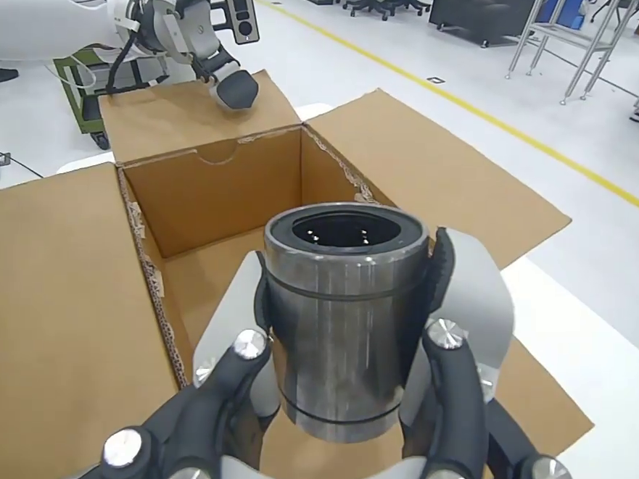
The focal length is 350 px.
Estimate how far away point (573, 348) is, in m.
0.431
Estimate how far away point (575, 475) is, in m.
0.334
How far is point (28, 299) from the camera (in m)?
0.252
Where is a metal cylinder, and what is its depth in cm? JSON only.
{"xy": [347, 269], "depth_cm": 8.6}
